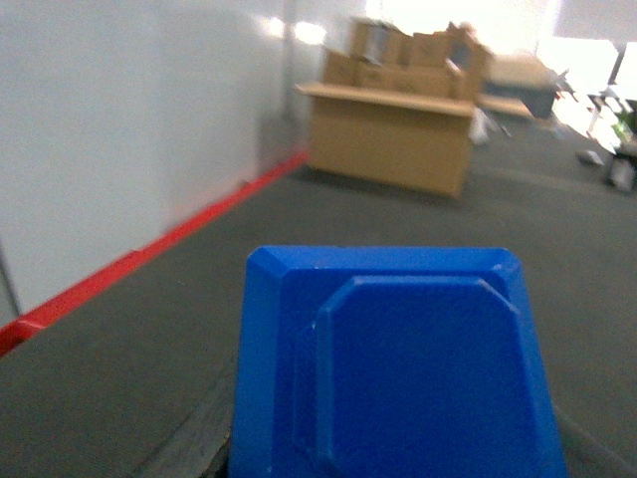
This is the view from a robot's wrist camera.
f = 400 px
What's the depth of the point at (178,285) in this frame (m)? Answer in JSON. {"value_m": 0.644}
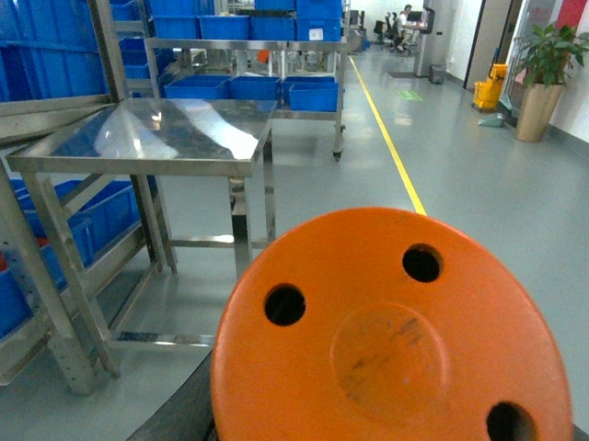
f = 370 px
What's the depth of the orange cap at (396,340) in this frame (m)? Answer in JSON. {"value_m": 0.071}
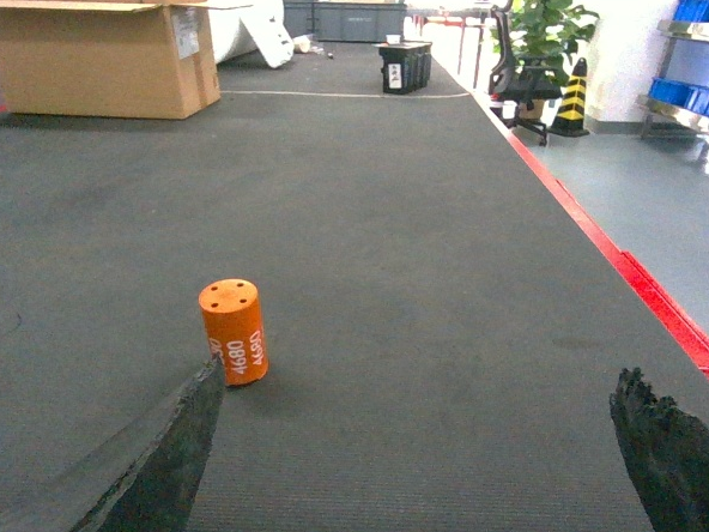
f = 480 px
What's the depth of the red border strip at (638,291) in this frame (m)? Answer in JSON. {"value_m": 0.537}
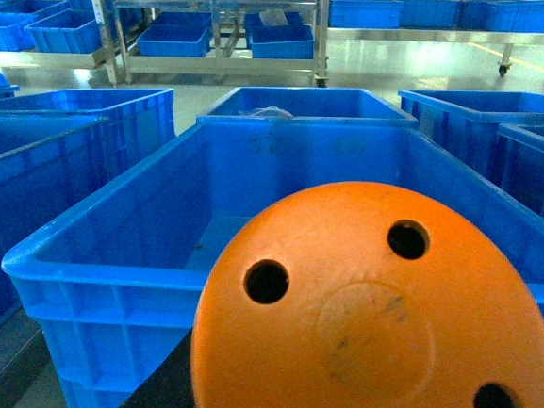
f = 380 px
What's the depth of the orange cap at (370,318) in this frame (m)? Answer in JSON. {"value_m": 0.067}
